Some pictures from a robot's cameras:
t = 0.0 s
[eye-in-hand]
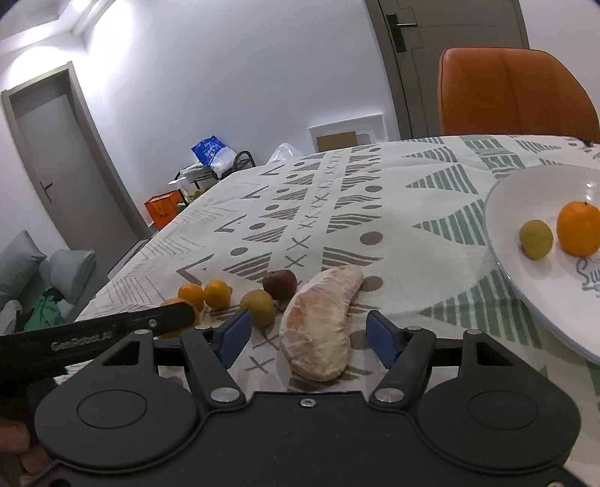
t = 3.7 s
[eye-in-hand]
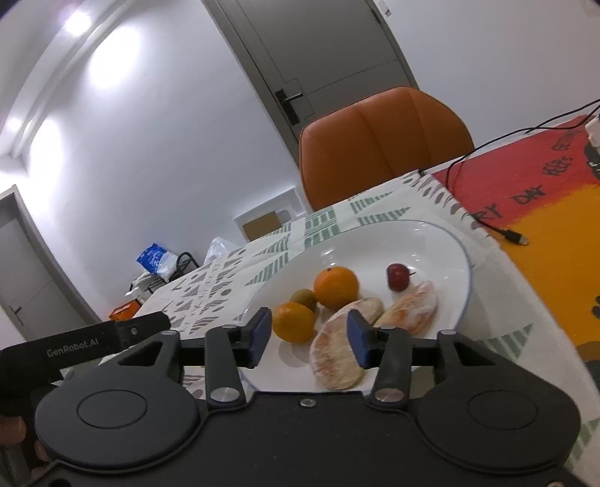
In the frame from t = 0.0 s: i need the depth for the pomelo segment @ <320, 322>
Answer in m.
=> approx. 0.162m
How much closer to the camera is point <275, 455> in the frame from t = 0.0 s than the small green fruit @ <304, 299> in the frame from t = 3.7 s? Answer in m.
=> 0.221m
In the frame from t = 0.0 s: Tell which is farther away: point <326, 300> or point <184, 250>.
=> point <184, 250>
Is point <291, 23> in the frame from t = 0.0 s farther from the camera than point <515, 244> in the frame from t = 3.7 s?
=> yes
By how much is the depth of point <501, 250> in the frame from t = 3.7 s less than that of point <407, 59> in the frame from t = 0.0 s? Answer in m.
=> 0.996m
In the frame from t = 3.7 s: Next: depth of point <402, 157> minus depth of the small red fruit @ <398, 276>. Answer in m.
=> approx. 0.477m
